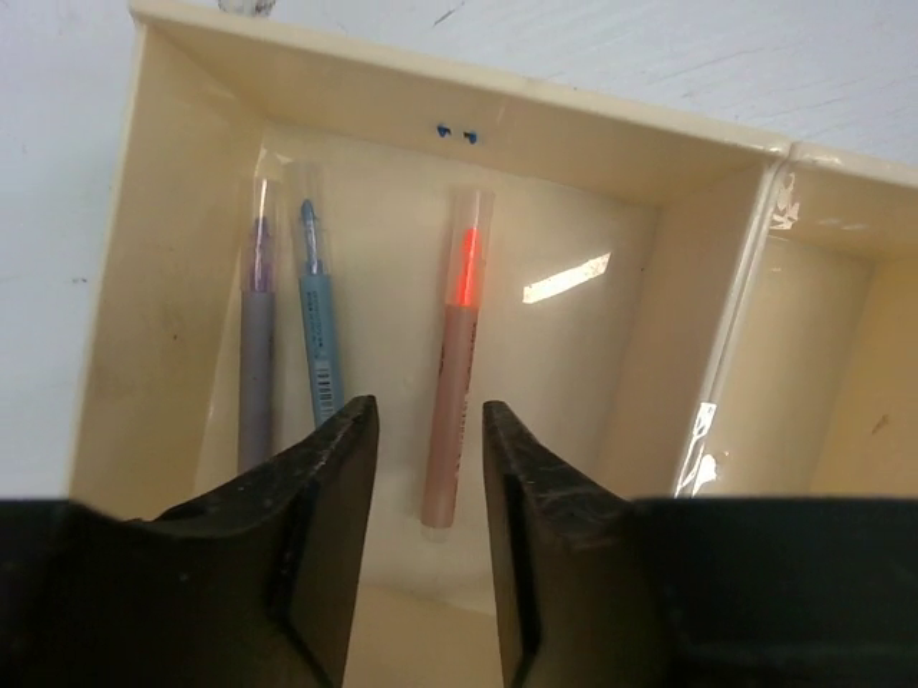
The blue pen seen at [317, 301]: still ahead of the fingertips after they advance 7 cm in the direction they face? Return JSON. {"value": false}
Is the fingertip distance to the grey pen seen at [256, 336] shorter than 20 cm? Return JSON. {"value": true}
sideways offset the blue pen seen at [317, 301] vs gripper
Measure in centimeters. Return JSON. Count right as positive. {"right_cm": -3.9}
